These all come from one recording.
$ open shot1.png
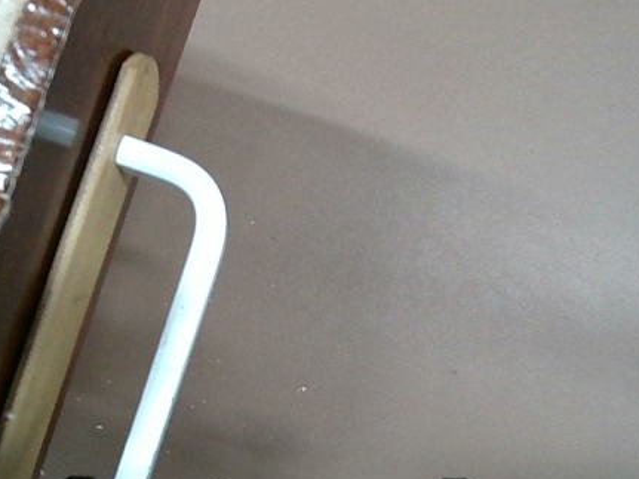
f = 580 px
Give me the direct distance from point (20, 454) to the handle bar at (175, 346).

42 mm

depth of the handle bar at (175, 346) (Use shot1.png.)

135 mm

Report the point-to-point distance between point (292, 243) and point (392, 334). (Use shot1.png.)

68 mm

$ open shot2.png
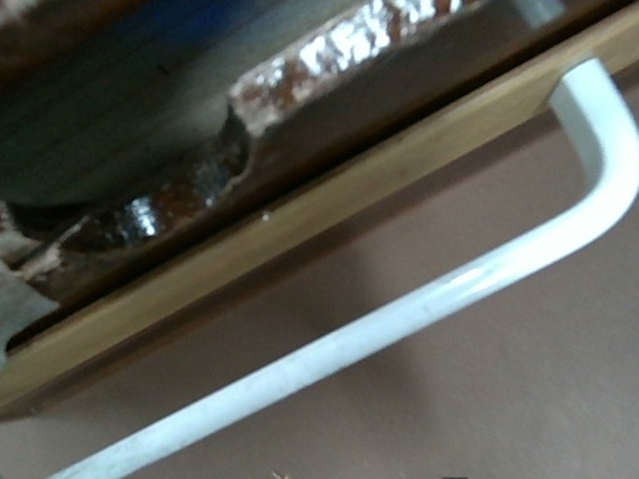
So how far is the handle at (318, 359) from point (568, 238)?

55 mm

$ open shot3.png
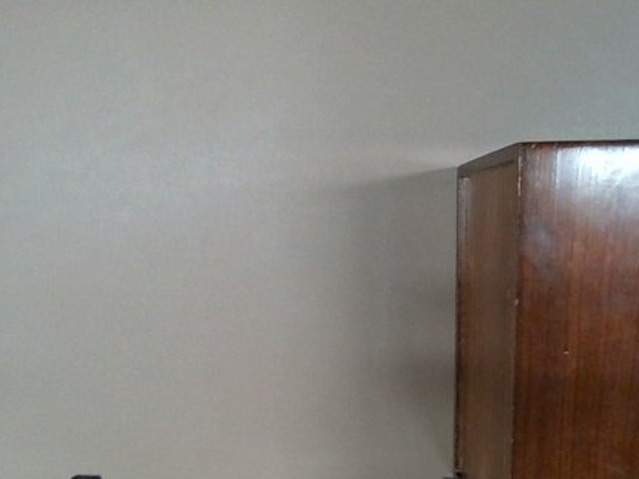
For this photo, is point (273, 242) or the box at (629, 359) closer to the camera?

the box at (629, 359)

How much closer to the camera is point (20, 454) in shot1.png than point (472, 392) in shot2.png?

131 mm

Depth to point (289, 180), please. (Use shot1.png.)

294 mm

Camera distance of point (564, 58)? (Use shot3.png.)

615 mm

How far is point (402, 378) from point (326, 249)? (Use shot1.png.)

75 mm

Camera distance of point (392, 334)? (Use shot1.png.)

287 mm

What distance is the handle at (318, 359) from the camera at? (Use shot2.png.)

114 mm

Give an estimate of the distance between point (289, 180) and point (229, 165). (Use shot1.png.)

32 mm

